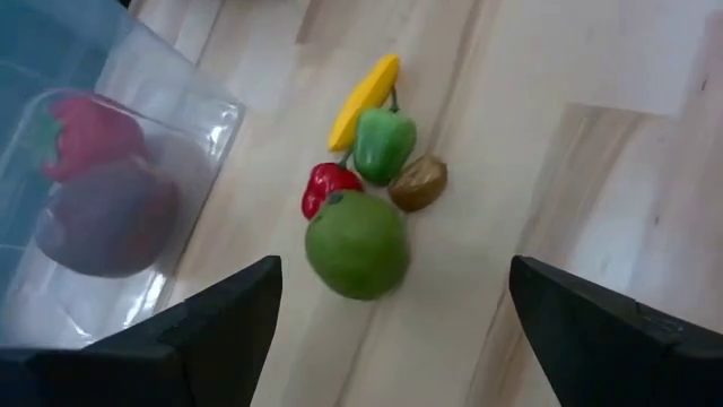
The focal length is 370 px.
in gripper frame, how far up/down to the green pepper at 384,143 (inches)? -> 0.9 up
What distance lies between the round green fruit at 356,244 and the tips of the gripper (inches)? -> 1.7
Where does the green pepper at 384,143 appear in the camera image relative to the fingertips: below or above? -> above
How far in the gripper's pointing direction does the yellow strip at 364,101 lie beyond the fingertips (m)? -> 0.110
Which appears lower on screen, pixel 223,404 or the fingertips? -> pixel 223,404
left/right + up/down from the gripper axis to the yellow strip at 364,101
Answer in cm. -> 1.1 to the left and 4.1 up
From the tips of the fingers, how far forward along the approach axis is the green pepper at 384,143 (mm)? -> 81
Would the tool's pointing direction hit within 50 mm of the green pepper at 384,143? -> yes
